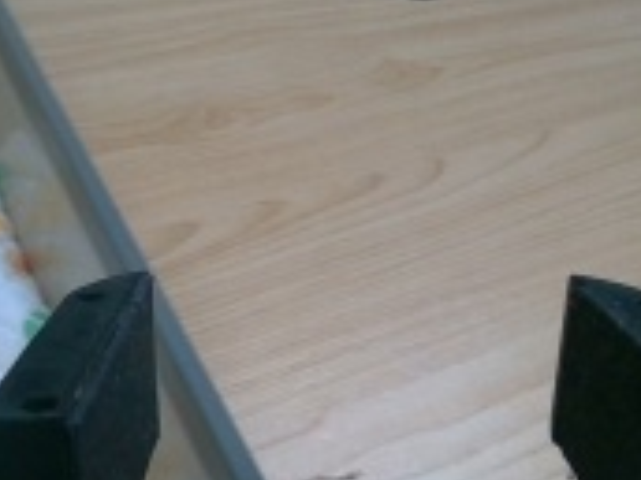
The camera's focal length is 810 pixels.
Ranking the point at (531, 310) and the bin wall near (203, 422) by distance from the camera, which comes out farther? the point at (531, 310)
camera to the point at (229, 39) distance pls
Answer in inches. about 15.8 inches
Tell me the distance from the camera to the point at (333, 444). Answer in inches. about 9.5 inches
